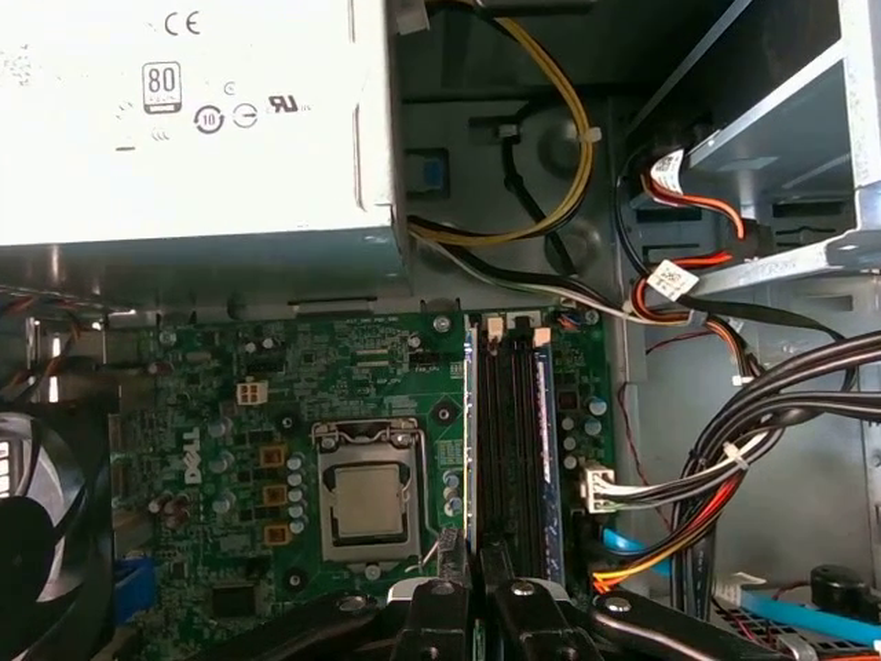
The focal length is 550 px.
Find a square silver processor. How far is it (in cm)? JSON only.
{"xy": [372, 495], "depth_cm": 25.6}
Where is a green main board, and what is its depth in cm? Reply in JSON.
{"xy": [328, 368], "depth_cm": 26.4}
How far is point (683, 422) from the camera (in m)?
0.282
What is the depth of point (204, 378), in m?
0.263
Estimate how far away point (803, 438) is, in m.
0.287
